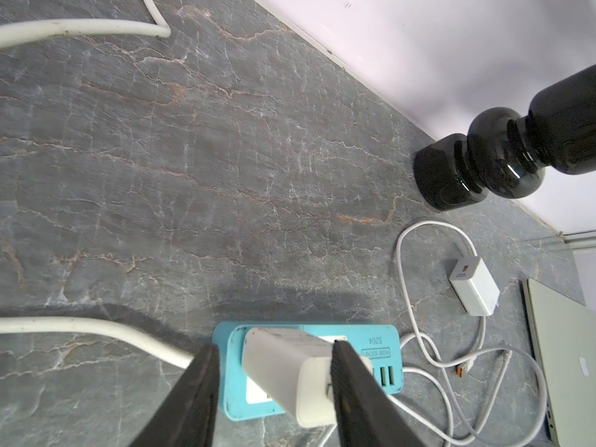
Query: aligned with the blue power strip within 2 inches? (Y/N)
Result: N
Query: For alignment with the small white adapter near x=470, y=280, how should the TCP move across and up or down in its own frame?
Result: 9.6 inches to the right, 5.2 inches down
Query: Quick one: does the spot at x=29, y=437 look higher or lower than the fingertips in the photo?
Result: lower
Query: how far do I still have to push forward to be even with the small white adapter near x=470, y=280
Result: 7.4 inches
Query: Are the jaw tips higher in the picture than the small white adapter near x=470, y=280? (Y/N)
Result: N
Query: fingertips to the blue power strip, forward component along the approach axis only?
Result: 1.2 inches
